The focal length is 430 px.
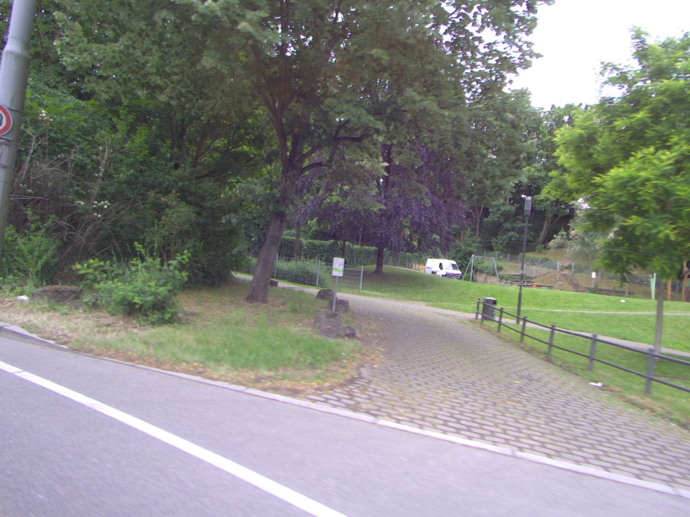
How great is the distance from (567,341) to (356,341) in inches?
296

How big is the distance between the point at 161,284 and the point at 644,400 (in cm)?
779

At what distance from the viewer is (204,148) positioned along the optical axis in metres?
15.4

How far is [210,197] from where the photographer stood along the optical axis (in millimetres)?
13001

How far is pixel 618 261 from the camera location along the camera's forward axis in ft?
36.3

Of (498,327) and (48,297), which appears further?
(498,327)

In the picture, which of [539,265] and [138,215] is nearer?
[138,215]

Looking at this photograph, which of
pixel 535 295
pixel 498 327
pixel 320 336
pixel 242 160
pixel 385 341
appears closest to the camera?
pixel 320 336

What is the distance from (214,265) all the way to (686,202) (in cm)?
1210

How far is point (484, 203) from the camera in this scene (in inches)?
390

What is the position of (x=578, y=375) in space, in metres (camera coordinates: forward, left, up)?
(7.70, -4.35, -2.10)

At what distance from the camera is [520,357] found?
8.91m

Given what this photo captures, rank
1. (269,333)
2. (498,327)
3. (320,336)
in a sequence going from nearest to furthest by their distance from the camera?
(269,333) < (320,336) < (498,327)

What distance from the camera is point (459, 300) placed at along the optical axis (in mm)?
24329

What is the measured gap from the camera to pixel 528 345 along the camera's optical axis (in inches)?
421

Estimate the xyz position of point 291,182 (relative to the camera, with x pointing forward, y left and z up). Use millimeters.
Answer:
(11590, 1419, 1964)

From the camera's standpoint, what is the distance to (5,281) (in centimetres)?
803

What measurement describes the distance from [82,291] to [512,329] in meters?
12.1

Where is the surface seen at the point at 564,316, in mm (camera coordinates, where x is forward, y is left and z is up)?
(19444, -10263, -2619)

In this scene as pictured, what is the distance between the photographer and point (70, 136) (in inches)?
447

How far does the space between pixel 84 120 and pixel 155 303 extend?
7910mm

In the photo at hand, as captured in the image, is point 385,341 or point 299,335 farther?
point 385,341

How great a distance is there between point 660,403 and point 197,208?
37.9ft
